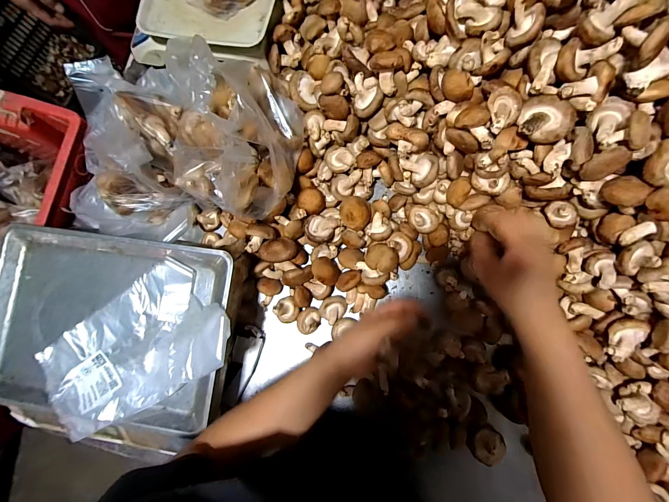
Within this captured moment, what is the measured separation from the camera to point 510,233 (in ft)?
1.06

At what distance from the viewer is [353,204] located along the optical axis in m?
0.47

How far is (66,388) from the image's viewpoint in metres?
0.42

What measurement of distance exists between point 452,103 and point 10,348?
2.322ft

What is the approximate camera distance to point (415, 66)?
0.43m

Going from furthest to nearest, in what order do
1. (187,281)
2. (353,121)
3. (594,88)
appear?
(353,121)
(187,281)
(594,88)

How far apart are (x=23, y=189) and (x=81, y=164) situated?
0.725ft

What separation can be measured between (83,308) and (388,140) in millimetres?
517

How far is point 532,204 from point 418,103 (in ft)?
0.69

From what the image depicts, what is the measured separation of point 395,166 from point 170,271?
0.36 m

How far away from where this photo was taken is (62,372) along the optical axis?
430 millimetres

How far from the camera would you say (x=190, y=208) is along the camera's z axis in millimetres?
508

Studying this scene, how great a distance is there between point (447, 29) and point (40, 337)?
697 mm

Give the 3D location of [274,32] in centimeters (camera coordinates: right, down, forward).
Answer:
(-10.0, -36.3, 51.3)

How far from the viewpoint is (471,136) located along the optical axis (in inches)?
14.98

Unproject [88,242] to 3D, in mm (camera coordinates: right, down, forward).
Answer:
(-358, -13, 449)

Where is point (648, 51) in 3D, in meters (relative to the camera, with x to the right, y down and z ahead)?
(0.307, -0.195, 0.302)

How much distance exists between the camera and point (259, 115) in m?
0.38

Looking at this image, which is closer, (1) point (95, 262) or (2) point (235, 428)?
(2) point (235, 428)

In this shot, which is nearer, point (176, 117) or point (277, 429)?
point (277, 429)

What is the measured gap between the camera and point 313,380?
353 millimetres

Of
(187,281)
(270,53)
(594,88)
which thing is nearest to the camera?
(594,88)
